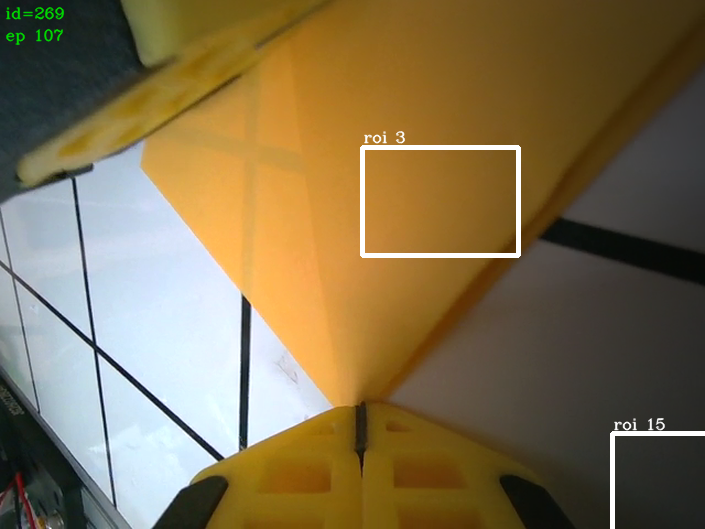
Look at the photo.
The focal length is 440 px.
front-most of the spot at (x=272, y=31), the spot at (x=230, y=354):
spot at (x=272, y=31)
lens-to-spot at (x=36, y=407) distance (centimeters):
28.3
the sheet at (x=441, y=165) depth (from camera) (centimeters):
7.1
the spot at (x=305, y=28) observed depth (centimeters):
8.1
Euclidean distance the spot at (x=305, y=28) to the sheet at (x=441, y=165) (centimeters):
3.8
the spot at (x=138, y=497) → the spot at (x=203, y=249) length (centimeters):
15.0
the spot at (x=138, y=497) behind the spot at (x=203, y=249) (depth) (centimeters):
8.2
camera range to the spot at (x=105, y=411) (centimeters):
20.1
